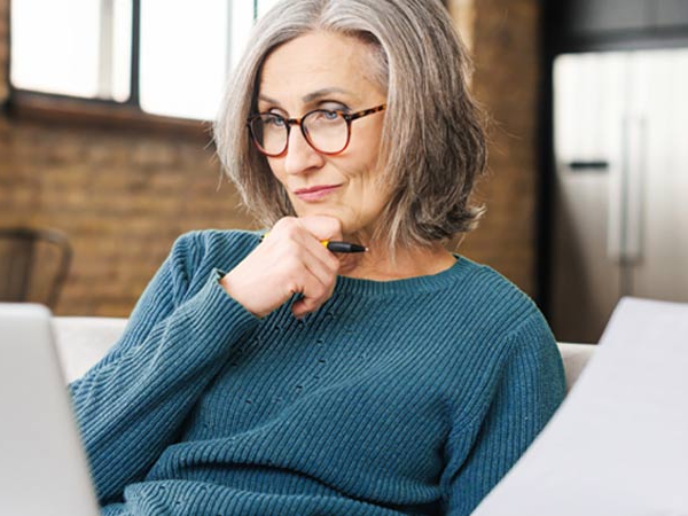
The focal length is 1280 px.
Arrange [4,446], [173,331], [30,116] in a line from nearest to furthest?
1. [4,446]
2. [173,331]
3. [30,116]

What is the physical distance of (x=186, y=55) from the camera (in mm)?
4851

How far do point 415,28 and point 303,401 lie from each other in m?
0.37

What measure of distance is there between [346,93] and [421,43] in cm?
9

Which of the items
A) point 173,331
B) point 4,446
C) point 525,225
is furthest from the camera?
point 525,225

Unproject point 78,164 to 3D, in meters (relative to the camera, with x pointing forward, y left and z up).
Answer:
(4.40, 0.92, 0.32)

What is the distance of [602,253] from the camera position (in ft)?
22.3

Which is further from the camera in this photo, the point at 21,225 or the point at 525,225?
the point at 525,225

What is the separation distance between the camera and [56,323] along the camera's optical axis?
1581mm

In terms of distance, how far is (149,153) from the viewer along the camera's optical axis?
4.69 meters

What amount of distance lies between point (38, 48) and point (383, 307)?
132 inches

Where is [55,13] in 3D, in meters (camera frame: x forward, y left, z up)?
(4.34, 0.98, 0.84)

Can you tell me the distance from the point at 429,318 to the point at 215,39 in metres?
3.91

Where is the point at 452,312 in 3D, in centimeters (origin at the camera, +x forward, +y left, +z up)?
(121, -10, -5)

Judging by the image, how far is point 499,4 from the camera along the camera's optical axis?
659 centimetres

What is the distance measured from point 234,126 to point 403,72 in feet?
0.65

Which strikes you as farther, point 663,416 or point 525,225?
point 525,225

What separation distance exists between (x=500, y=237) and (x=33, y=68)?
3.05 meters

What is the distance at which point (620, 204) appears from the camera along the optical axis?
671 centimetres

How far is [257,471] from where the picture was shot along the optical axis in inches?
44.7

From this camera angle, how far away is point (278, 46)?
1.26m

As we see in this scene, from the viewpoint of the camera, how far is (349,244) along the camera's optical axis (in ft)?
3.66

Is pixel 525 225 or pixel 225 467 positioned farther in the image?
pixel 525 225
